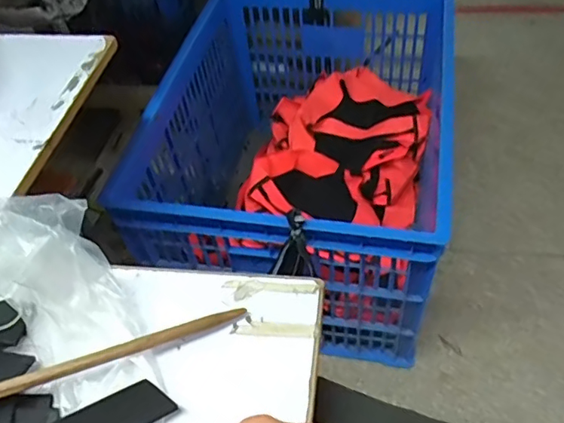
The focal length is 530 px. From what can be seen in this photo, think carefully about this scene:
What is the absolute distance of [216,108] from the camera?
1436 mm

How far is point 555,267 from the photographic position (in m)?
1.351

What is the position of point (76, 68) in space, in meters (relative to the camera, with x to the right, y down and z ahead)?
(-0.278, -0.194, 0.736)

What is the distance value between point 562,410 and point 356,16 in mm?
1070

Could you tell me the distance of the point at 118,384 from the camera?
442mm

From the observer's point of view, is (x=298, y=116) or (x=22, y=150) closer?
(x=22, y=150)

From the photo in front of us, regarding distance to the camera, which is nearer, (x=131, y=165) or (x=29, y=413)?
(x=29, y=413)

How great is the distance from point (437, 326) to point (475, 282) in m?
0.183

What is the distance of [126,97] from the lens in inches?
66.04

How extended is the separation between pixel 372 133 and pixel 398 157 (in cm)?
9.7

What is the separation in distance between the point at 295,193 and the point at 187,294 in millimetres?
754

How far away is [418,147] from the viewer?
1413 mm

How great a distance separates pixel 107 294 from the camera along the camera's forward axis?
1.566ft

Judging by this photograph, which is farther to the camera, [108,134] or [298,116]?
[108,134]

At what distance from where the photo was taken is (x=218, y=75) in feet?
4.731

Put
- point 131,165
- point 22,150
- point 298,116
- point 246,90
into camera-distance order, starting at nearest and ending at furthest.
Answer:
point 22,150
point 131,165
point 298,116
point 246,90

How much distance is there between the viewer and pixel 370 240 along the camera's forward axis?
2.942ft

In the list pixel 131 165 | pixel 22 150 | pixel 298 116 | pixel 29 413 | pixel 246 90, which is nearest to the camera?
pixel 29 413

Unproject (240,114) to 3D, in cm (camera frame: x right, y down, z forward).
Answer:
(-12.2, -28.9, 160.4)

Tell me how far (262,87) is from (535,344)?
1.030 metres

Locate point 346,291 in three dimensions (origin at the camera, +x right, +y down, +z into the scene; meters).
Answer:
(0.127, 0.157, 1.043)

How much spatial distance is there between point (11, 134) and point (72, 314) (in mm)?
298

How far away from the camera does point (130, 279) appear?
52.2cm
